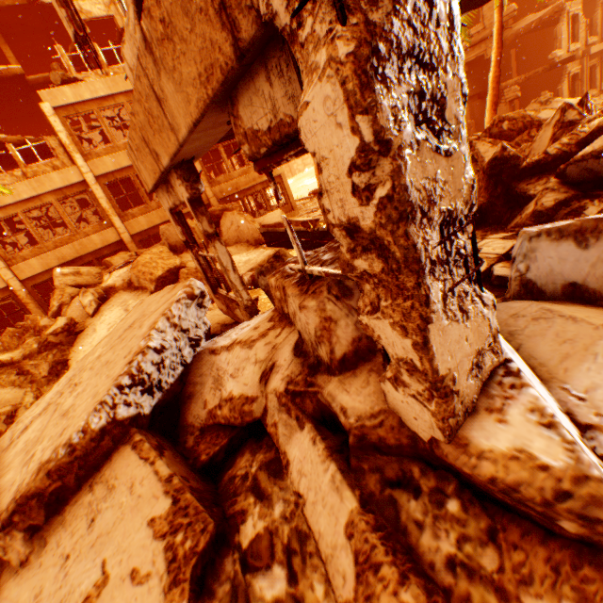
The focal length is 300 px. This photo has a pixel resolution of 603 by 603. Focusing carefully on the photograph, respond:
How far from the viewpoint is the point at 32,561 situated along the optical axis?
88.3 inches

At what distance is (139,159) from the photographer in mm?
4262

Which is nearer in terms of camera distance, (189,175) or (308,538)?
(308,538)

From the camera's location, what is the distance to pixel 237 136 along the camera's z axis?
6.29 ft

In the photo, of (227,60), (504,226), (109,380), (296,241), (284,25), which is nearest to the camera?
(284,25)

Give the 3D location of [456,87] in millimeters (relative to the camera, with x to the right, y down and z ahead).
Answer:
(550, -761, 1070)

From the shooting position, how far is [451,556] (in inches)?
56.0

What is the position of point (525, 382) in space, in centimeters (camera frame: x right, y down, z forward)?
(110, 40, 148)

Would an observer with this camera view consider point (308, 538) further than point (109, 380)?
No

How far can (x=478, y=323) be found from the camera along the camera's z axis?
4.61ft

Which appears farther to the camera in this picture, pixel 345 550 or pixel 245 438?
pixel 245 438

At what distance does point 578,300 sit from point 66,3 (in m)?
6.77

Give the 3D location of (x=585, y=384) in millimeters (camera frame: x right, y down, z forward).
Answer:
(1619, 475, 1719)

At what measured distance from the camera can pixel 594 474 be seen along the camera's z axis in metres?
1.10

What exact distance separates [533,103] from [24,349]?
17110 millimetres

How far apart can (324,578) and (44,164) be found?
18356mm

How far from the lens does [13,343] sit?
1080cm

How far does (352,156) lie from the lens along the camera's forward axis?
1.02 m

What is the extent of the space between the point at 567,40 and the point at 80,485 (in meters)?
29.0

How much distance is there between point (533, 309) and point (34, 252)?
1832 centimetres

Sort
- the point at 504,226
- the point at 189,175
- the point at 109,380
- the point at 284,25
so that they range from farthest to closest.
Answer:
the point at 504,226 > the point at 189,175 > the point at 109,380 > the point at 284,25

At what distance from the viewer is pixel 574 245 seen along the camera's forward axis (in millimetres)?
2535

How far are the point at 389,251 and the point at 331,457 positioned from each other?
1.41 metres
